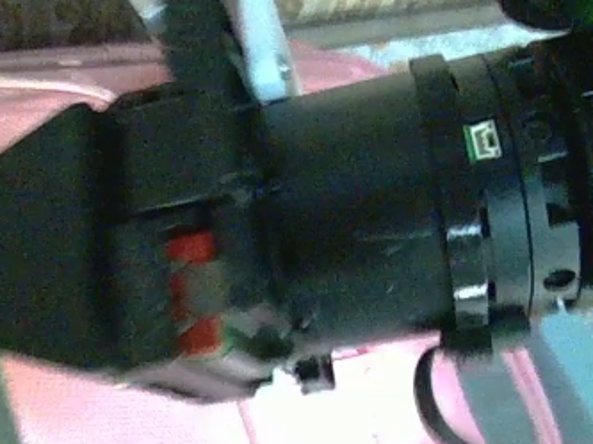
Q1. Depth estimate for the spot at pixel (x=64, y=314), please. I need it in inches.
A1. about 5.0 in

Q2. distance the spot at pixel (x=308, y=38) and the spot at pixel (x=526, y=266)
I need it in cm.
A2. about 46.1 cm

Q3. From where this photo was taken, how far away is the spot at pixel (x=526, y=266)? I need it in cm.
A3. about 12.9 cm

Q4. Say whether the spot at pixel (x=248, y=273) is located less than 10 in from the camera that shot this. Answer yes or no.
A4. yes

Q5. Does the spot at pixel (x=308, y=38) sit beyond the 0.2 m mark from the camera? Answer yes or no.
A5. yes

